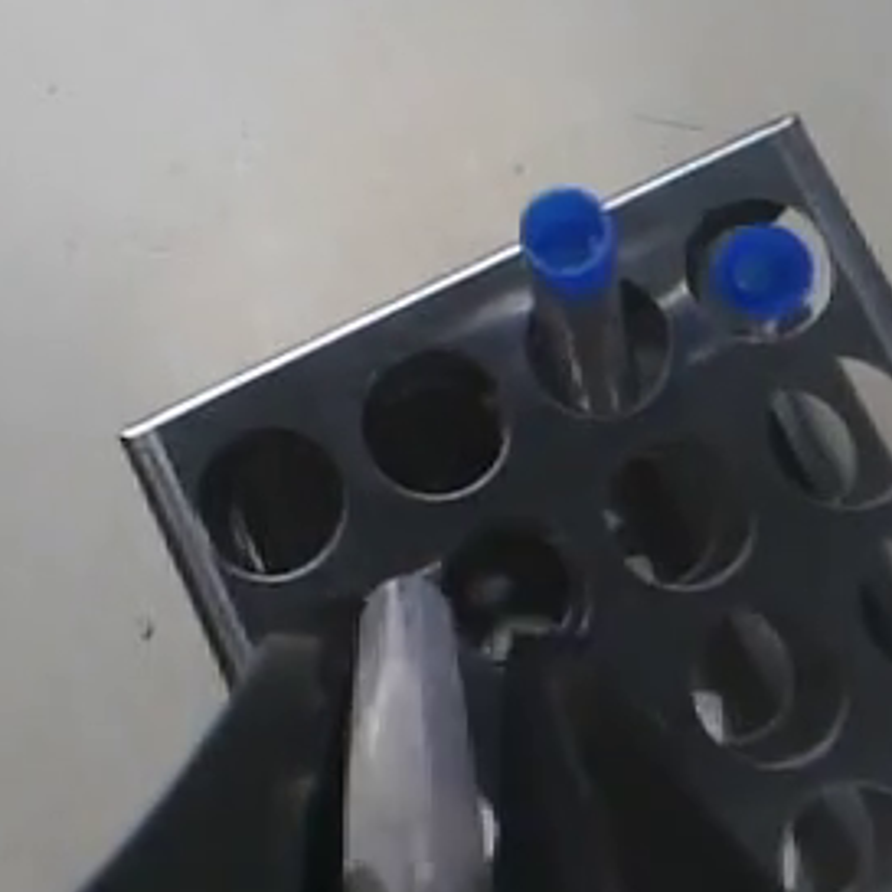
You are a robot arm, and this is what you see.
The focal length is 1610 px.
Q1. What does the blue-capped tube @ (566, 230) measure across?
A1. approximately 11 millimetres

